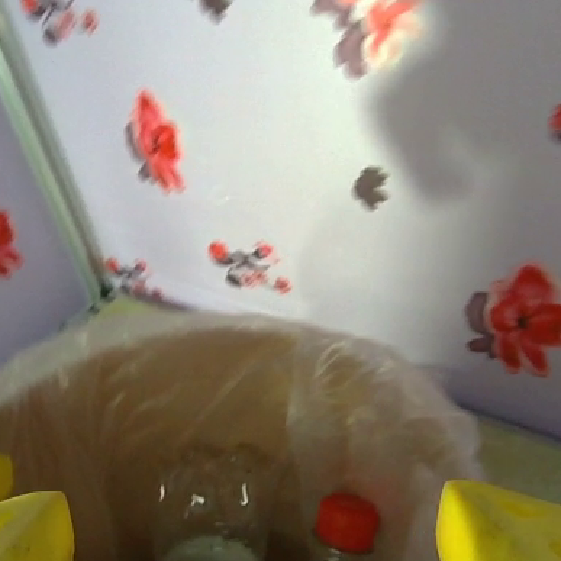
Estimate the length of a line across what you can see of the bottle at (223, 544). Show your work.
Actual span ≈ 6.2 cm
Edge pixels: (155, 542), (264, 546)
Apparent span = √((264 − 155)² + (546 − 542)²) = 109 px
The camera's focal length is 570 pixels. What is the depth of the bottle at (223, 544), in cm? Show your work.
Depth = focal length × actual span / apparent span = 570 × 6.2 / 109 = 32.4 cm
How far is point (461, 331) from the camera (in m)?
0.535
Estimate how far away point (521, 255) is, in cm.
45.6
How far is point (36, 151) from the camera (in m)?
0.752
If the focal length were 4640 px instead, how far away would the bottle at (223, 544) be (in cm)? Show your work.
Depth = focal length × actual span / apparent span = 4640 × 6.2 / 109 = 263.9 cm
